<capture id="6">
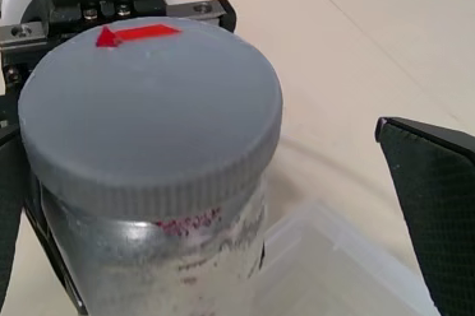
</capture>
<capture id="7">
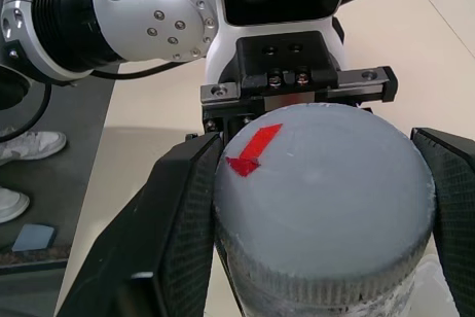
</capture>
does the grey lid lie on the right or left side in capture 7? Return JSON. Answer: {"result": "right"}
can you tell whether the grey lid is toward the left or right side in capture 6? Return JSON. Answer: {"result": "left"}
